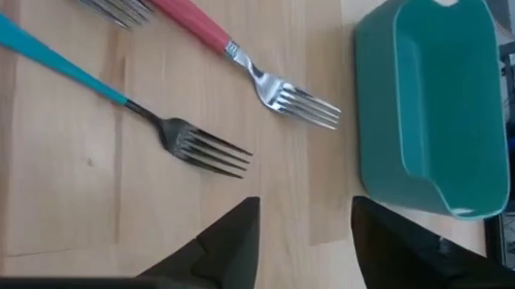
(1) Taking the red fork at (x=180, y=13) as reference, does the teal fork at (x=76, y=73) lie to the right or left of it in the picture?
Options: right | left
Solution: left
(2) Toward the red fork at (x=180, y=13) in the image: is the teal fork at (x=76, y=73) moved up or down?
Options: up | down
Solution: up
